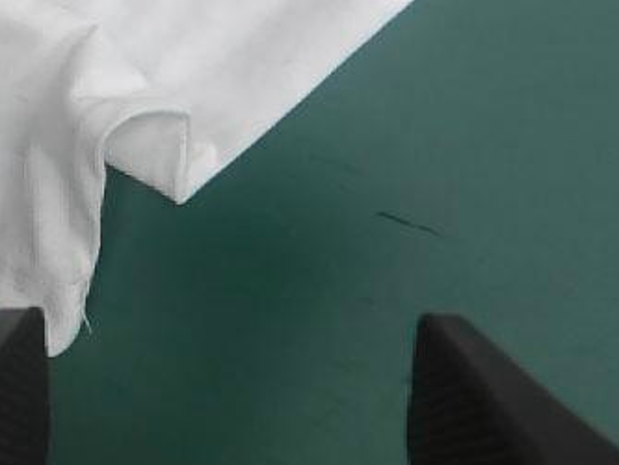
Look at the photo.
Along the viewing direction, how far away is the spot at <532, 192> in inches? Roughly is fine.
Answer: In this image, the depth of the spot at <532, 192> is roughly 11 inches.
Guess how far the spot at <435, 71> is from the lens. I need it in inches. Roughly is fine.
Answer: The spot at <435, 71> is at a depth of 11 inches.
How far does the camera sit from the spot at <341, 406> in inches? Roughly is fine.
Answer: From the lens, the spot at <341, 406> is about 11 inches away.
